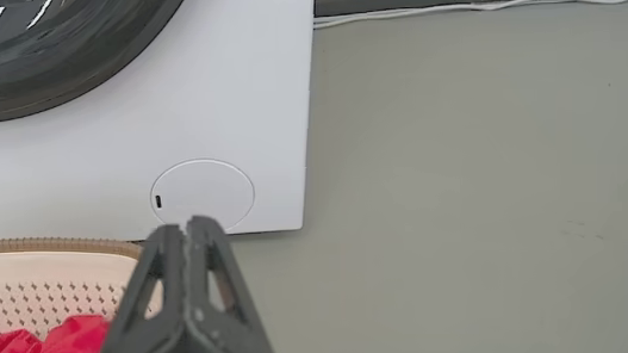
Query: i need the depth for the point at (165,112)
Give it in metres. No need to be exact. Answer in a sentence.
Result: The range from the camera to the point at (165,112) is 0.54 m.
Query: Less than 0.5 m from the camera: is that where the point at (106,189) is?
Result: no
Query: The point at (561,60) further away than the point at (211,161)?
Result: yes
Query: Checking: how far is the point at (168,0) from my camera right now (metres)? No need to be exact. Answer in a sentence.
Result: The camera sees the point at (168,0) at a depth of 0.44 m.
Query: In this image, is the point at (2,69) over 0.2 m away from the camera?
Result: yes
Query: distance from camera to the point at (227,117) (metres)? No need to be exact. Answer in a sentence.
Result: The depth of the point at (227,117) is 0.56 m.
